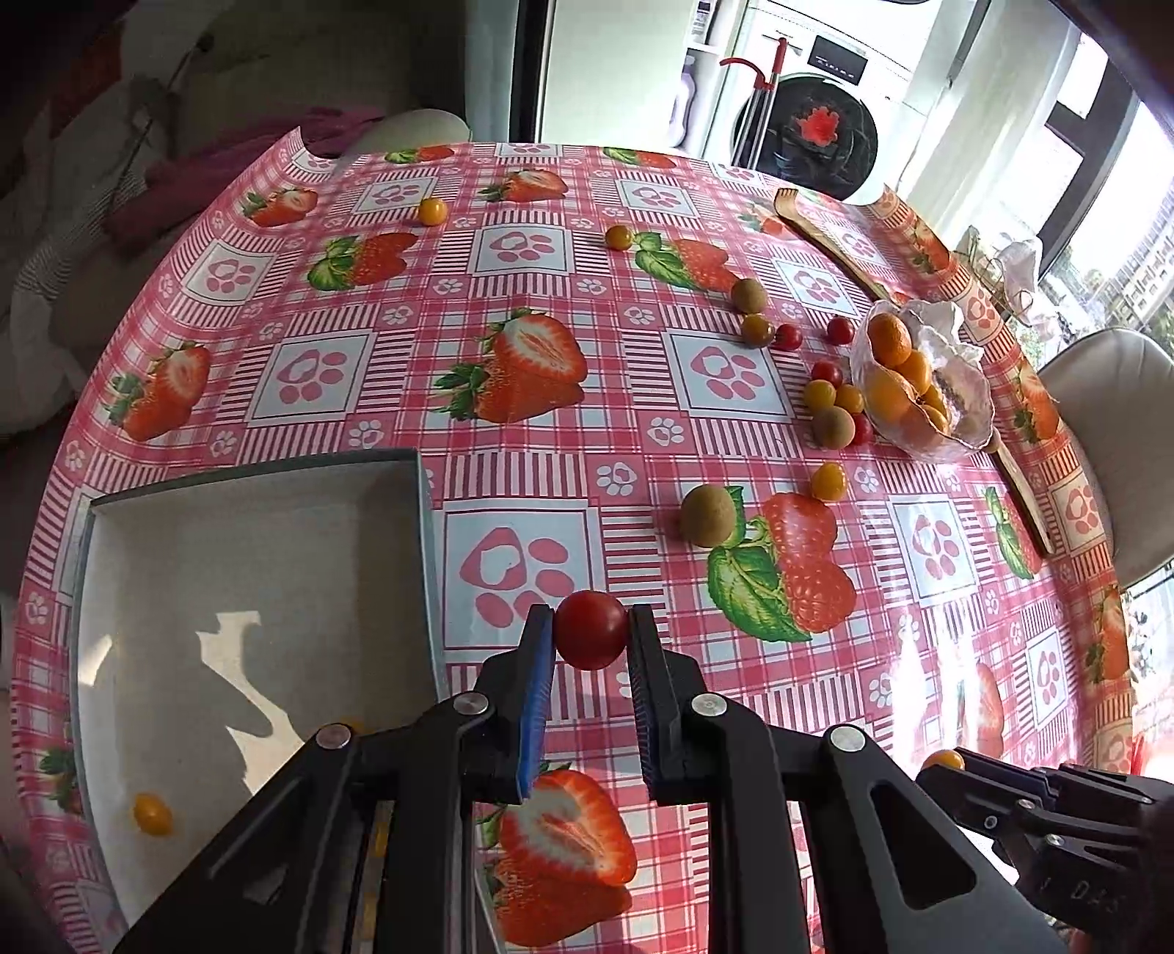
As far as I can tell, the brown round fruit at (706, 508) is 18.9 centimeters from the camera.
The true width of the brown round fruit at (706, 508) is 2.4 centimeters.
Between the brown round fruit at (706, 508) and the red cherry tomato at (588, 621), the distance is 9.4 centimeters.
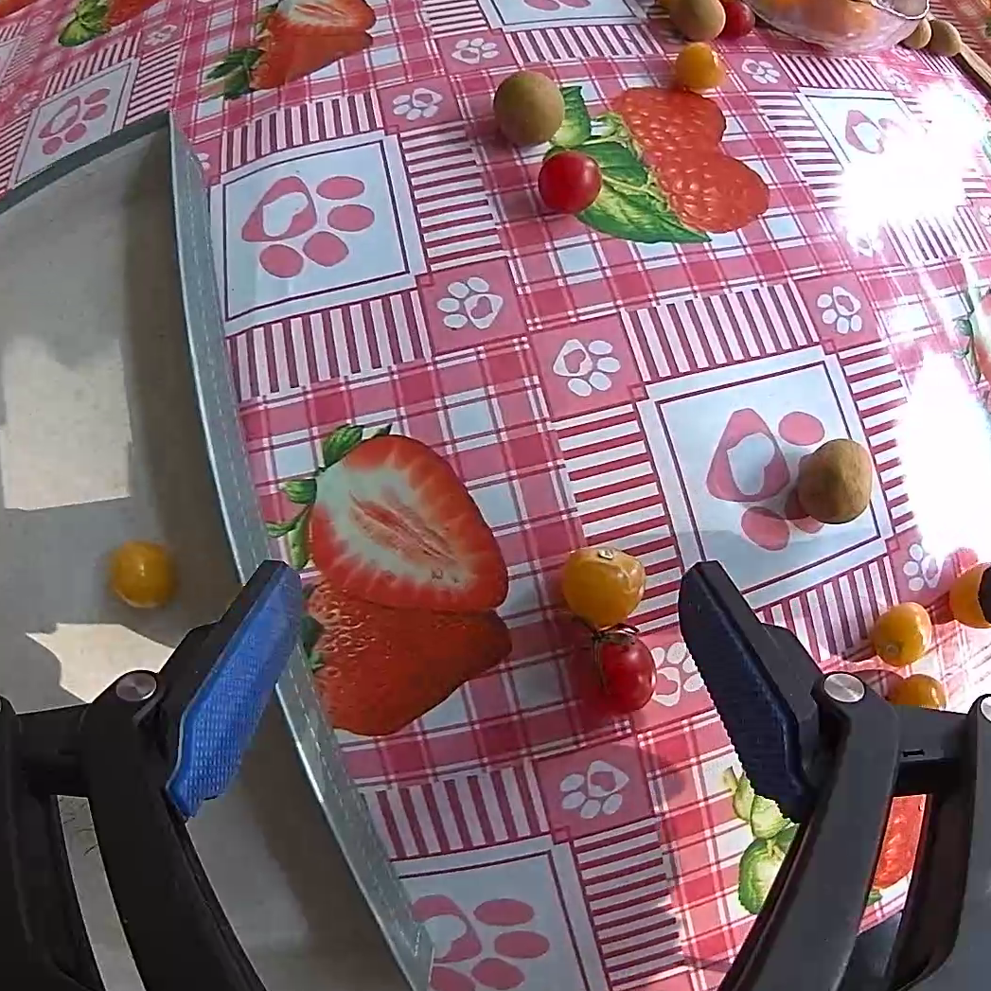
As far as I can tell, the red cherry tomato at (570, 182) is 17.5 centimeters from the camera.
The true width of the yellow cherry tomato at (602, 578) is 2.1 centimeters.
Between the yellow cherry tomato at (602, 578) and the red cherry tomato at (570, 182), the distance is 12.0 centimeters.
